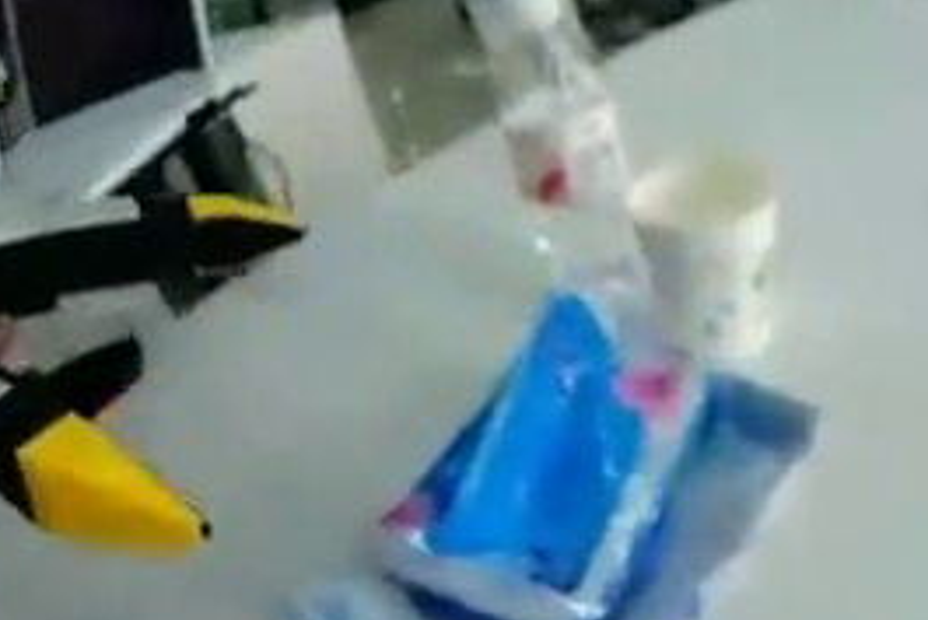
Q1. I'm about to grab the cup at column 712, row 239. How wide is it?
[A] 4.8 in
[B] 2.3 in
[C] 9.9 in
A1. B

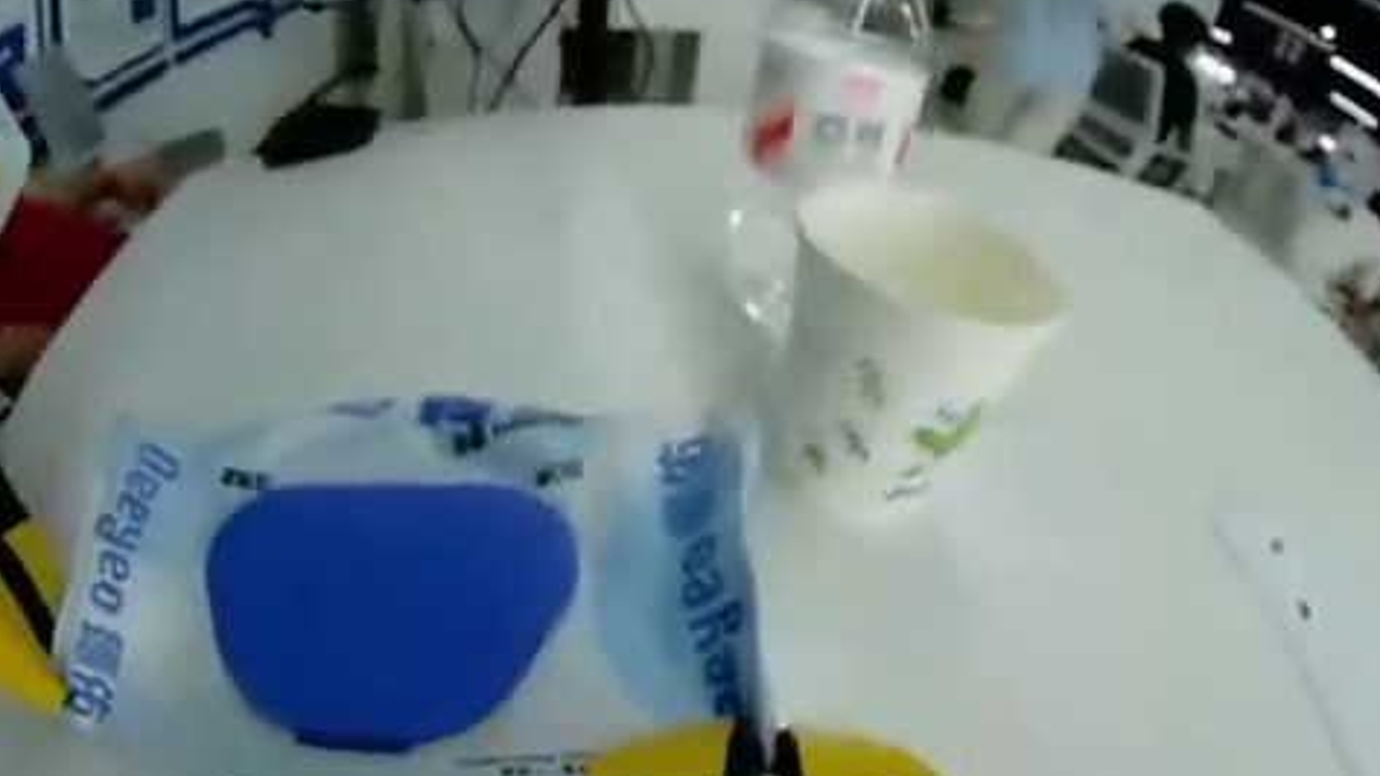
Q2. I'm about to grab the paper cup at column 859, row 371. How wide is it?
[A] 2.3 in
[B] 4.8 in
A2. A

